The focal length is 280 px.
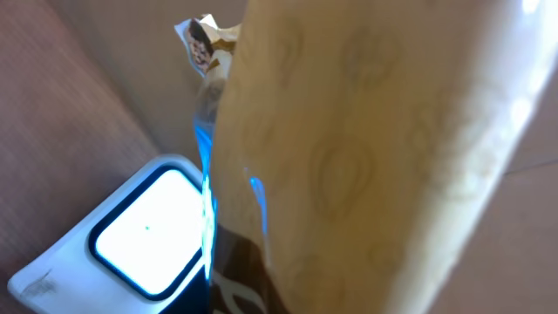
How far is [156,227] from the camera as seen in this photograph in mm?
200

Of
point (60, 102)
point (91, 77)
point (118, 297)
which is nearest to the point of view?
point (118, 297)

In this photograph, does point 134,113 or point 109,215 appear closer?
point 109,215

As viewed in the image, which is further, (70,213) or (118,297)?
(70,213)

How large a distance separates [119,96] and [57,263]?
19.2 centimetres

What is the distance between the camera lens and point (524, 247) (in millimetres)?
220

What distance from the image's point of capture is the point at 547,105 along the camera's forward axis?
17.9cm

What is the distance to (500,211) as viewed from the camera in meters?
0.22

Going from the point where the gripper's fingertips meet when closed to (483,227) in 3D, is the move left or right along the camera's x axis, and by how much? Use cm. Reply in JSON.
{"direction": "right", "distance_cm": 16.7}

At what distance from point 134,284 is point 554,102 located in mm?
293

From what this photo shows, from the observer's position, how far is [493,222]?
222 millimetres

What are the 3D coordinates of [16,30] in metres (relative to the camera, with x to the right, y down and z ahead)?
(-0.233, -0.113, 0.252)

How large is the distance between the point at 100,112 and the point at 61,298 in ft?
0.57

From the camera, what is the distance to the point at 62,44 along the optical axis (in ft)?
0.92

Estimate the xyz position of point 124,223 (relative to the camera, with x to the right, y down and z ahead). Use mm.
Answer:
(-102, 45, 188)

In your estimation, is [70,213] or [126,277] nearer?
[126,277]

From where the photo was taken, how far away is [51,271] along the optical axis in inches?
6.59

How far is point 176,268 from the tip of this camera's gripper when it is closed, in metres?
0.14

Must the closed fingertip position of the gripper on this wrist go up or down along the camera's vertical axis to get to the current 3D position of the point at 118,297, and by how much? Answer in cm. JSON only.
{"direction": "down", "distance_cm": 5.6}

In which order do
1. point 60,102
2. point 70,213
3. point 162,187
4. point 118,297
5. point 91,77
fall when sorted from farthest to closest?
point 91,77, point 60,102, point 70,213, point 162,187, point 118,297

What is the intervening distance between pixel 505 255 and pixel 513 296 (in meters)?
0.04

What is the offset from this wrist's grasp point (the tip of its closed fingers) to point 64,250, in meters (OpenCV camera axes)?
(-0.127, 0.022, 0.072)

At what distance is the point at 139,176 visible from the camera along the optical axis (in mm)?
200

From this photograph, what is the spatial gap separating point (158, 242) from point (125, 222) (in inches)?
1.03

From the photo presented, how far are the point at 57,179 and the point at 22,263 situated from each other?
0.217 feet

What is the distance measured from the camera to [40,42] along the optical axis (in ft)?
0.86

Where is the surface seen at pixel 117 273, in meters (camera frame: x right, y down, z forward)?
(-0.102, 0.075, 0.179)
